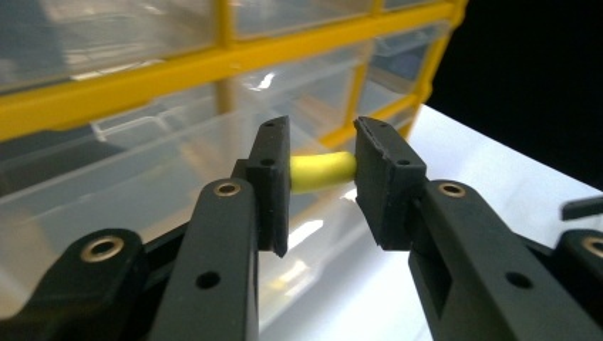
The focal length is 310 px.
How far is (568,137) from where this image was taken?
0.785 m

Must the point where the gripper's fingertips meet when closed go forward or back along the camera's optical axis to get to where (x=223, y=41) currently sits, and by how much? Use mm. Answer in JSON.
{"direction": "forward", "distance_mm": 40}

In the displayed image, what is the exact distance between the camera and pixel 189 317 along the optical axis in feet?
0.154

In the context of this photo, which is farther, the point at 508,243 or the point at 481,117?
the point at 481,117

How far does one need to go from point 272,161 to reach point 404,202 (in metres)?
0.038

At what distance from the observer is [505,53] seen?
83.7 centimetres

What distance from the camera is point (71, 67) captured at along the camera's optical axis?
11.5 cm

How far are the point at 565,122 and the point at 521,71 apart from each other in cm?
17.1

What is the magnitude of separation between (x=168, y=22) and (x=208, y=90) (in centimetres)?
4.2

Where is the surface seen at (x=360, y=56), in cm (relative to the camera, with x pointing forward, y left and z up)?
(22.2, -4.2, 8.3)

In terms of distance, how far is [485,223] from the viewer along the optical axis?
67mm

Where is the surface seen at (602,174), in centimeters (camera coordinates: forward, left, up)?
(74.7, -73.2, -0.8)

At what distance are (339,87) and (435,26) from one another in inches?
4.85

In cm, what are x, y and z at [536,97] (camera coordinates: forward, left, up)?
(81.2, -62.4, 19.5)

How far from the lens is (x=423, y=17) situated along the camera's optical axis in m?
0.260

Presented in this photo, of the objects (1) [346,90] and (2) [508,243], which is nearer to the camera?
(2) [508,243]

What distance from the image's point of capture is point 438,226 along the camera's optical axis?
70 mm

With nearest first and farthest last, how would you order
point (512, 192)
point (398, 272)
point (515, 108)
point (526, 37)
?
1. point (398, 272)
2. point (512, 192)
3. point (526, 37)
4. point (515, 108)

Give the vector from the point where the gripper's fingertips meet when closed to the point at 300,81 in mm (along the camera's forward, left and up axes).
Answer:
(82, 5, 50)

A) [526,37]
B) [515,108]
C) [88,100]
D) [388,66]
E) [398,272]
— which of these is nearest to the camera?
[88,100]

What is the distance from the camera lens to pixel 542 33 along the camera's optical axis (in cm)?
74.7

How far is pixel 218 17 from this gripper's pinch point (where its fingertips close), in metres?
0.085

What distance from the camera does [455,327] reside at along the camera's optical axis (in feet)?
0.203

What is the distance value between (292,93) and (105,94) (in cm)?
11.6

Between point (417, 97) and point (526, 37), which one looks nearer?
point (417, 97)

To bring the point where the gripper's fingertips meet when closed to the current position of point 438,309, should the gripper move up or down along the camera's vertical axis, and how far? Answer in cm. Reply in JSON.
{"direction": "down", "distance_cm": 3.6}
